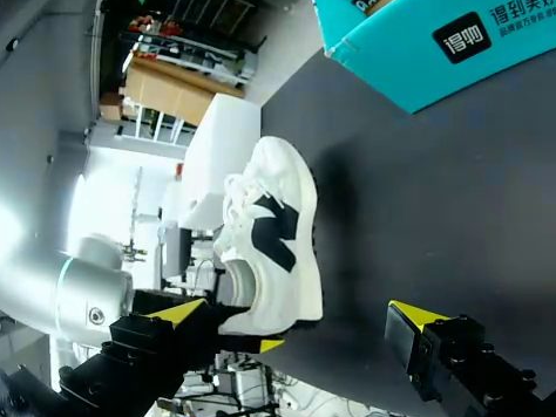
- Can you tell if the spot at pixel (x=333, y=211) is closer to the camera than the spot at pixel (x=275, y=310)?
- nope
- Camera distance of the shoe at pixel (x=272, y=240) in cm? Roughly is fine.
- ~30 cm
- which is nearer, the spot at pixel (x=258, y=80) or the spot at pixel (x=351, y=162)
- the spot at pixel (x=351, y=162)
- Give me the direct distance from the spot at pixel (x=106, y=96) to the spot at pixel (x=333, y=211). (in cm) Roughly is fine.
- ~523 cm
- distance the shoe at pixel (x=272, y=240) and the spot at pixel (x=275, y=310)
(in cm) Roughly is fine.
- ~9 cm
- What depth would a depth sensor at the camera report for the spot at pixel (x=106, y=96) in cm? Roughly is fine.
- ~363 cm
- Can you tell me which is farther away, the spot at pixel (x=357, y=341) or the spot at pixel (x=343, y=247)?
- the spot at pixel (x=343, y=247)
